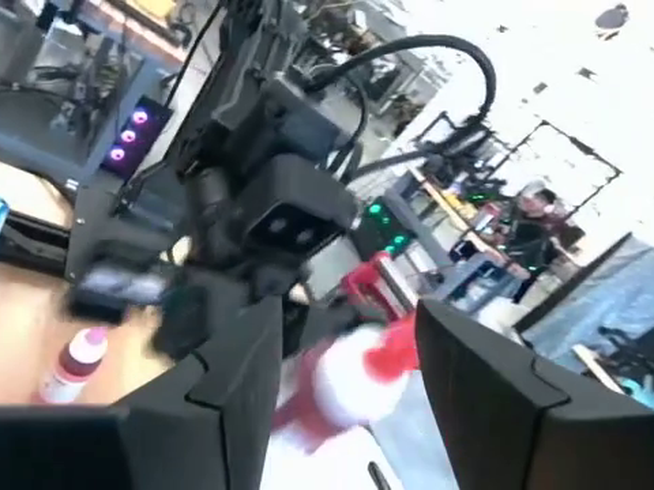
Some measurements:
### Is the small bottle at 83,353 right of the gripper or left of it? Reply in plain English.
Left.

### how far till the fingertips are even with the small bottle at 83,353
Roughly is fine. Reply in plain English.
About 228 millimeters along the axis.

